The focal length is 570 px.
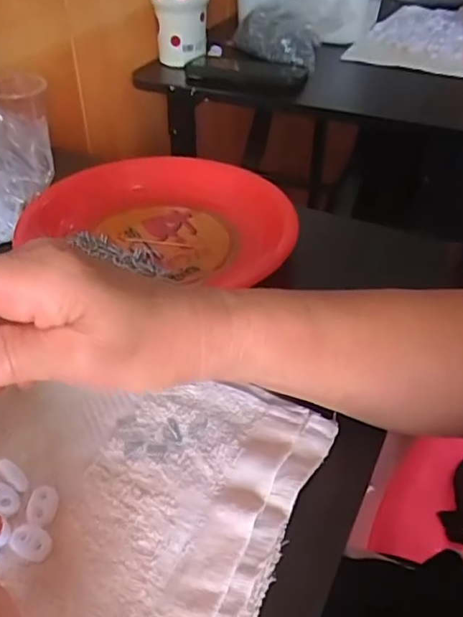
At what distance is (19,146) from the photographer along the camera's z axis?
0.504 m

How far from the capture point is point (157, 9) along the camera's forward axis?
0.802 m

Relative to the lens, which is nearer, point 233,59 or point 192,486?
point 192,486

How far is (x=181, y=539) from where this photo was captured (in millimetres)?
274

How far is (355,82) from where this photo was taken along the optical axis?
2.808 feet

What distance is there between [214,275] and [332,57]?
61.5 cm

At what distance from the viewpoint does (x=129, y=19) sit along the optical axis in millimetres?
811

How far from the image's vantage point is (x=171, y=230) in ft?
1.655

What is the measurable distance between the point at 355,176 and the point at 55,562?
74.3 cm

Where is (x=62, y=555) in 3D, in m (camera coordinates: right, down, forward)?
(-0.082, 0.120, 0.264)

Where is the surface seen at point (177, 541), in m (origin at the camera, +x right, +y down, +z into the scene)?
(-0.027, 0.116, 0.274)

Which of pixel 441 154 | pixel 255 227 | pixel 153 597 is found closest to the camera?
pixel 153 597

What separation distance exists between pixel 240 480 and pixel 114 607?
9.0 centimetres

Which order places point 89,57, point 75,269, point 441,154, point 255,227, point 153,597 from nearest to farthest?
point 75,269, point 153,597, point 255,227, point 89,57, point 441,154

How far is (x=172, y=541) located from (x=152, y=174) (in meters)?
0.369

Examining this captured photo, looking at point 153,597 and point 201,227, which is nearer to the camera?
point 153,597

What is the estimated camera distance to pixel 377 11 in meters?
1.172

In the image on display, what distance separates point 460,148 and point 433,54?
0.175m

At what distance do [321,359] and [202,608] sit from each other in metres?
0.128

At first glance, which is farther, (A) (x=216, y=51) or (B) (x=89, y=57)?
(A) (x=216, y=51)

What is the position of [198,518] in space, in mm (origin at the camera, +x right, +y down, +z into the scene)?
(-17, 108, 284)

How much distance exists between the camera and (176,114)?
0.838m

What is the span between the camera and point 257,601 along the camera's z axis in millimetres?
255
